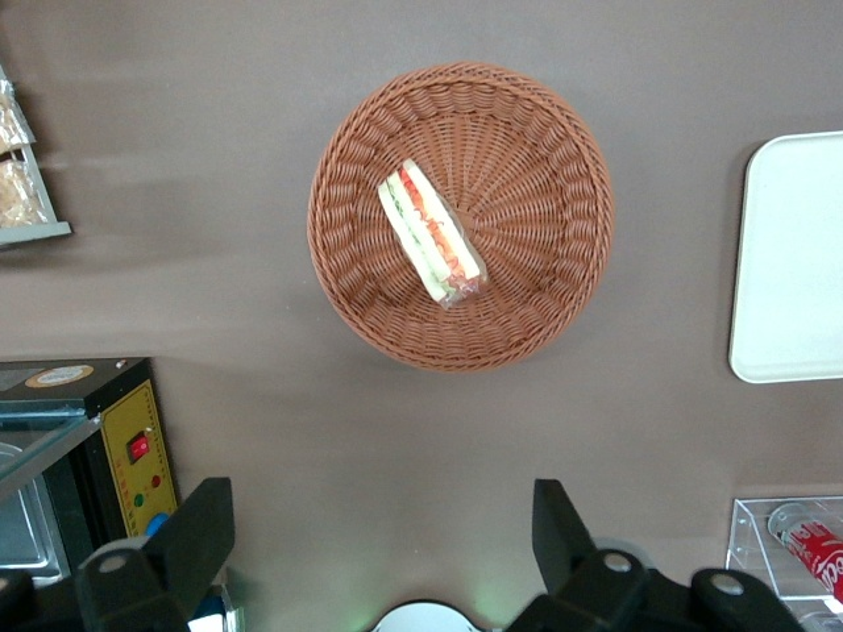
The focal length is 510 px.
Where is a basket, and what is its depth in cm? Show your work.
Pixel: (553, 173)
Edge pixels: (399, 360), (521, 75)
Size in pixels = sqrt((521 - 399)**2 + (360 - 75)**2) = 310 px
Actual size ~ 29.0 cm
Depth = focal length * actual size / size in pixels = 510 * 29.0 / 310 = 47.7 cm
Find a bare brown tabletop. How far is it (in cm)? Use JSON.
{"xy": [395, 410], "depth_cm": 60.4}
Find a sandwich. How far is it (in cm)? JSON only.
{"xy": [432, 236], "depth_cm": 44.9}
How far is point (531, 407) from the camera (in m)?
0.598
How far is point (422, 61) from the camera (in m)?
0.499
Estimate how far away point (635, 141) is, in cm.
51.4
